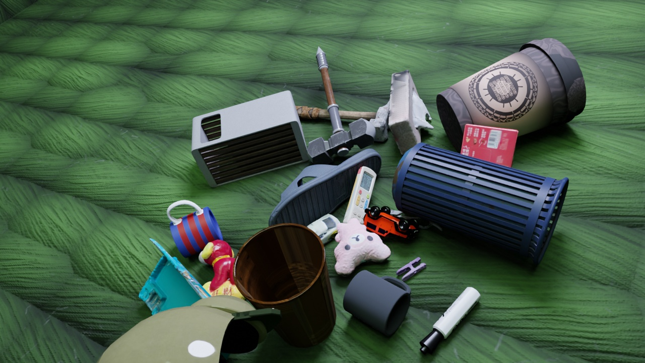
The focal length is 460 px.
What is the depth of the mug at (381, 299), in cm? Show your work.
Edges: (348, 284), (405, 317)
True span ≈ 10.2 cm
Span in pixels = √((405 − 348)² + (317 − 284)²) = 66 px
Distance from the camera = focal length × true span ÷ span in pixels = 460 × 10.2 ÷ 66 = 71.1 cm
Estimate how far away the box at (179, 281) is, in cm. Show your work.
Edges: (149, 238), (205, 298)
True span ≈ 13.4 cm
Span in pixels = √((205 − 149)² + (298 − 238)²) = 82 px
Distance from the camera = focal length × true span ÷ span in pixels = 460 × 13.4 ÷ 82 = 75.2 cm
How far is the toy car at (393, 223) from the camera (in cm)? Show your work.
Edges: (363, 220), (418, 224)
True span ≈ 9.7 cm
Span in pixels = √((418 − 363)² + (224 − 220)²) = 55 px
Distance from the camera = focal length × true span ÷ span in pixels = 460 × 9.7 ÷ 55 = 81.1 cm
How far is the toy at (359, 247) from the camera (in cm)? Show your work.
Edges: (351, 218), (351, 273)
True span ≈ 9.5 cm
Span in pixels = 273 − 218 = 55 px
Distance from the camera = focal length × true span ÷ span in pixels = 460 × 9.5 ÷ 55 = 79.5 cm
